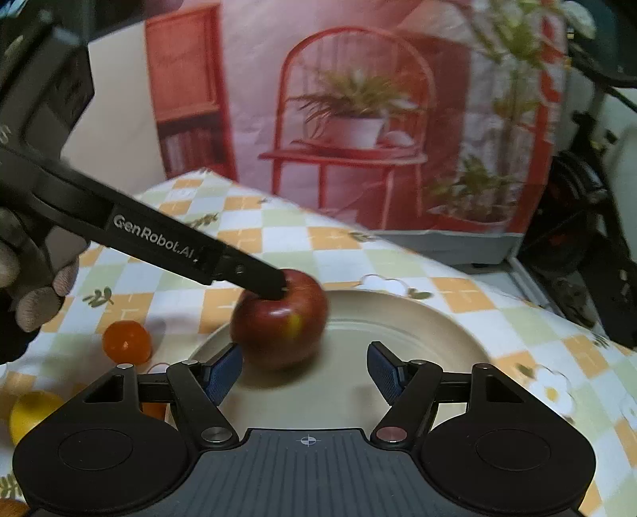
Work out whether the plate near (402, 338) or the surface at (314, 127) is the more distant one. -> surface at (314, 127)
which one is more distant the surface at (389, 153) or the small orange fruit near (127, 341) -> surface at (389, 153)
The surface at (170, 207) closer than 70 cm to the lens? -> Yep
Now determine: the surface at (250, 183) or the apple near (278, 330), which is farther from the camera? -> surface at (250, 183)
